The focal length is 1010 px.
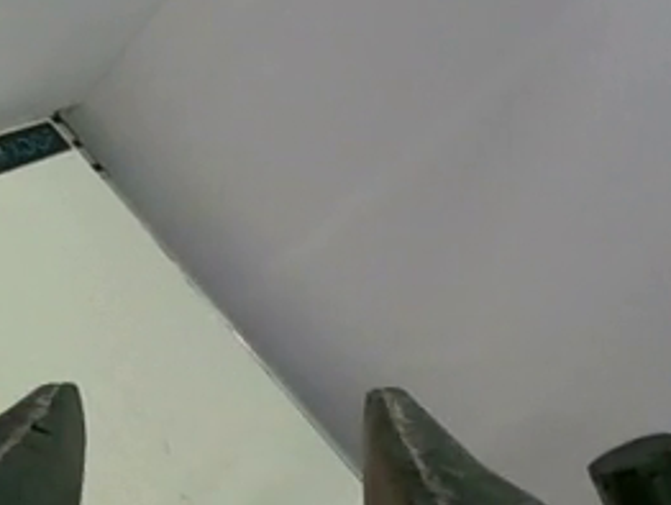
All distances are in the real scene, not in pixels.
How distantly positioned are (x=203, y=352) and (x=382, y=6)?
32.0 cm

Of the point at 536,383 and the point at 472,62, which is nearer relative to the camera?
the point at 472,62

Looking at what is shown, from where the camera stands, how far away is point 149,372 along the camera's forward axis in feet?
2.564

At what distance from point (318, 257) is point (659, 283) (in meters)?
0.287

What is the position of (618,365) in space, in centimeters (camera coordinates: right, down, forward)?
(23.1, 9.3, 84.5)

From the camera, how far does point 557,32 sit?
78.4 centimetres

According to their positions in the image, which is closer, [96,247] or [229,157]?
[96,247]

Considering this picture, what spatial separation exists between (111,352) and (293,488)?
7.42 inches

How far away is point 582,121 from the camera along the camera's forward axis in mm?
797

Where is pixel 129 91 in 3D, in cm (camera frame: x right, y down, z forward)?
(-19.2, -14.9, 92.7)

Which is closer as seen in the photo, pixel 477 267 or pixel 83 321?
pixel 83 321

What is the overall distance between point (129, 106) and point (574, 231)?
416 mm

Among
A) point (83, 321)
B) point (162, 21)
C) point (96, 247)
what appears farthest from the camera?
point (162, 21)

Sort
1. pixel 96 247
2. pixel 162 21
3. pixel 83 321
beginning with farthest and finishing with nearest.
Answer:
pixel 162 21 → pixel 96 247 → pixel 83 321

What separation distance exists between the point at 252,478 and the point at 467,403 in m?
0.218

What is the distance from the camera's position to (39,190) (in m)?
0.825

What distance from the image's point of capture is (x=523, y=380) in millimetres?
877

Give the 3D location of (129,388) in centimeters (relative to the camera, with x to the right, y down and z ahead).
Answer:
(-15.7, 10.3, 75.4)

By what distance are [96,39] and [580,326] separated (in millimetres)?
468

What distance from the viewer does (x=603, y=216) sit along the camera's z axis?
32.01 inches

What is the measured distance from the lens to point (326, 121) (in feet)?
2.855

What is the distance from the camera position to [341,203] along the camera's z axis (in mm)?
887

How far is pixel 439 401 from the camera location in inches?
35.83
